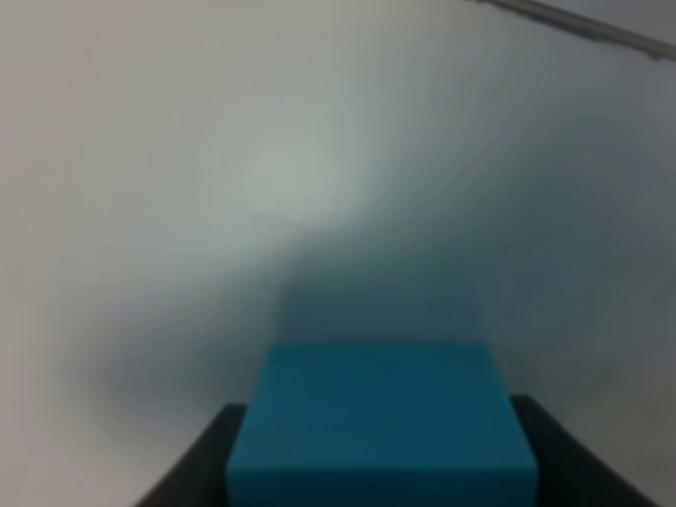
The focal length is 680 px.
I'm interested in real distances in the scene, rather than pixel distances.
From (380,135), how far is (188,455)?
6.1 centimetres

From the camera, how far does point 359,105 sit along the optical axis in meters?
0.12

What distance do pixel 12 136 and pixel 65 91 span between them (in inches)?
0.53

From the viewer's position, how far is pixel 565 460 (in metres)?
0.09

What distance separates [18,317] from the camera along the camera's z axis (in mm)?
136

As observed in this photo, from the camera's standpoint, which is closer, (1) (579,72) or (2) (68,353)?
(1) (579,72)

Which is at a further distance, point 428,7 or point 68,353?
point 68,353

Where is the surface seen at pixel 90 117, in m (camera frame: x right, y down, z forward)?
(-0.045, -0.025, 0.126)

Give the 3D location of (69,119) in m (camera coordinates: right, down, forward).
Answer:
(-0.049, -0.024, 0.127)

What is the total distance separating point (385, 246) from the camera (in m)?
0.12

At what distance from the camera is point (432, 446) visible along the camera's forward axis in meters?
0.10

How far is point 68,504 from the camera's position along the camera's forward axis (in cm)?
14.4

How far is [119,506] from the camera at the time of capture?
0.471 ft

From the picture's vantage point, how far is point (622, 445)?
0.418 ft

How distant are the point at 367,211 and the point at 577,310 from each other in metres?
0.04

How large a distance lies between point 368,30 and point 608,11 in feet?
0.13

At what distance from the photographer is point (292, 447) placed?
0.316 feet

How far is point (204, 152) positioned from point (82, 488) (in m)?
0.07

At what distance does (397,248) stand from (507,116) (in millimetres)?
30

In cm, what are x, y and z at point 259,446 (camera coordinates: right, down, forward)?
(-1.1, 2.7, 9.7)
